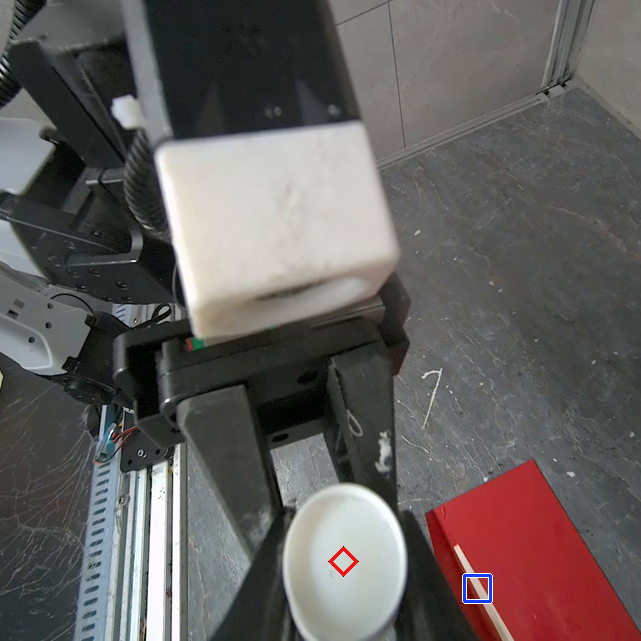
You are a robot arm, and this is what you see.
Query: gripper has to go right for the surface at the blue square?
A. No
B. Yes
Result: B
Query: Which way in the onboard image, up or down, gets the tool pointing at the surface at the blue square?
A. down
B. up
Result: A
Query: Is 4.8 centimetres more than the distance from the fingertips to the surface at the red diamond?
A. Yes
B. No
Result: A
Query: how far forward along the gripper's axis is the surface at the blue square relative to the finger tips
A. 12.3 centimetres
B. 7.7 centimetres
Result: A
